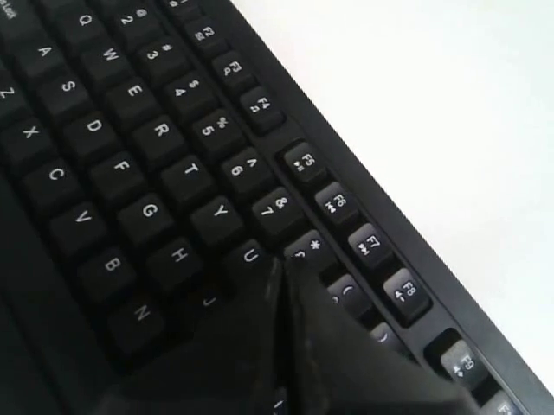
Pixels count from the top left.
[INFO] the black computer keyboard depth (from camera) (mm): 151
